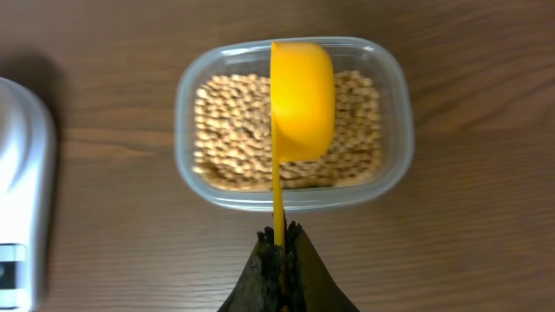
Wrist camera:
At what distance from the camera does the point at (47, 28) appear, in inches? 12.2
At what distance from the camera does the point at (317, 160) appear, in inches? 8.3
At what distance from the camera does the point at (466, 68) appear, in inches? 10.5
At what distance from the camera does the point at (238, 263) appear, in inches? 9.7
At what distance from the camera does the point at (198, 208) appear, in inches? 10.2
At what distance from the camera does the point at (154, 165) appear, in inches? 10.6
